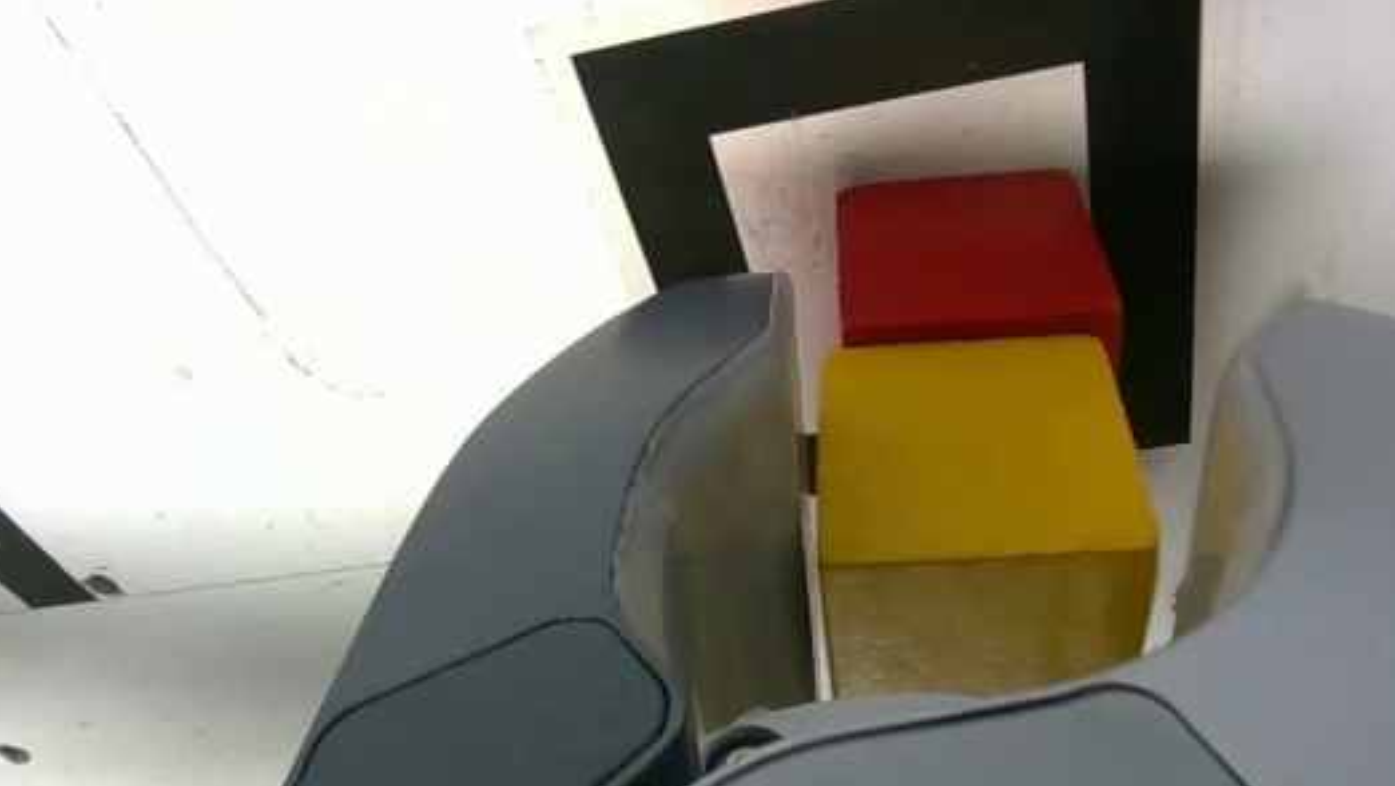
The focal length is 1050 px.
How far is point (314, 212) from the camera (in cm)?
18.7
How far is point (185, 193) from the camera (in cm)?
18.6
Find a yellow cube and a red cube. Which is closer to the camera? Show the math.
Yellow cube: pixel (990, 546), depth ≈ 12.0 cm
Red cube: pixel (971, 257), depth ≈ 16.1 cm
Compare the depths: 12.0 < 16.1
Closer: yellow cube
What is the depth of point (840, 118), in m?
0.17
